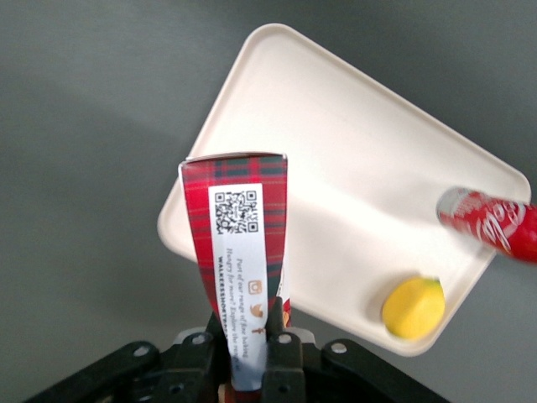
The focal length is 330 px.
Judging by the image, how wide do you think the yellow lemon is? Reply in plain English.
=> About 8.4cm, judging by the image.
How far is the small red-capped can from where the picture was taken? Reply in plain English.
=> Estimated at 30.5cm.
which one closer to camera, the yellow lemon or the red cookie box? Reply in plain English.
=> The red cookie box, it seems.
